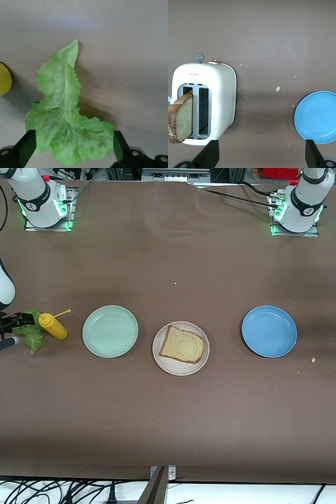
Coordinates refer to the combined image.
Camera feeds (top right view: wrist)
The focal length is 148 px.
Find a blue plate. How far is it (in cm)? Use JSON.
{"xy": [322, 117], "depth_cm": 54.2}
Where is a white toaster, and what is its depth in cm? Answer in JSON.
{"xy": [206, 86], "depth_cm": 37.1}
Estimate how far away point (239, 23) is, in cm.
50.2
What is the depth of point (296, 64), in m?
0.522
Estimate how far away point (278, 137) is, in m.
0.559
